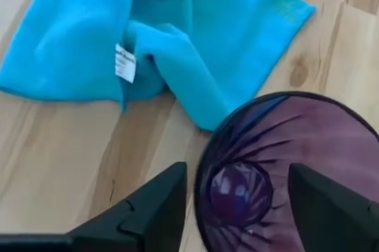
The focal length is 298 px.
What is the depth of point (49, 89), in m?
0.267
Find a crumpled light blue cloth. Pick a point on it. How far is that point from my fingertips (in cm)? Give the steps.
Where the fingertips would meet: pixel (243, 178), depth ≈ 11.0 cm
Crumpled light blue cloth: pixel (103, 41), depth ≈ 24.6 cm
Ahead = object depth − fingertip depth = 24.6 − 11.0 = 13.6 cm
Right of the fingertips ≈ -10.3 cm
Down from the fingertips ≈ -8.9 cm
Total distance = √(ahead² + right² + down²) = √(13.6² + (-10.3)² + (-8.9)²) = 19.2 cm
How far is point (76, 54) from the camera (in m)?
0.257
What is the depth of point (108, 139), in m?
0.276
